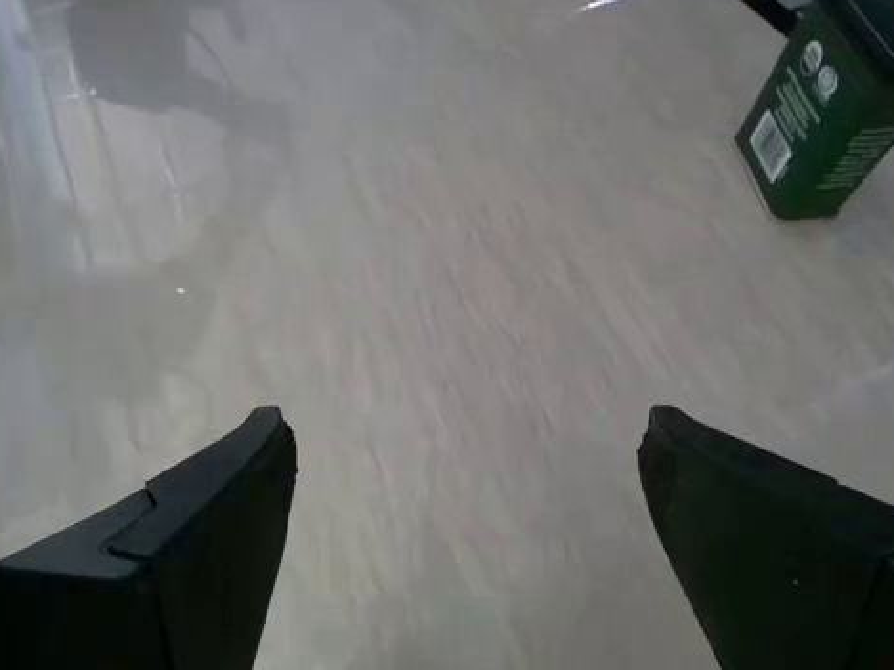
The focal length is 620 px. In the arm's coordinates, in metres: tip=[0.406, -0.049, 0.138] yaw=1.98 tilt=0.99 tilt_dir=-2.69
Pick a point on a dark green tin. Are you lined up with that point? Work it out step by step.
Dark green tin: pixel (830, 83)
Spot straight below the gripper: (466, 602)
Gap right in the picture ~ 0.152 m
Gap up in the picture ~ 0.169 m
Picture right, in the arm's axes = (cos(yaw), sin(yaw)) = (cos(1.98), sin(1.98)) = (-0.398, 0.917)
Picture up, in the arm's axes = (-sin(yaw), cos(yaw)) = (-0.917, -0.398)
Move = gap right * picture right + gap up * picture up = 0.152 * (-0.398, 0.917) + 0.169 * (-0.917, -0.398) = (-0.215, 0.072) m
Target = tip + move = (0.406, -0.049) + (-0.215, 0.072) = (0.191, 0.023) m
Distance to move = sqrt((-0.215)**2 + 0.072**2) = 0.227 m
Lined up (within 0.02 m)? 0.227 >= 0.02, so no
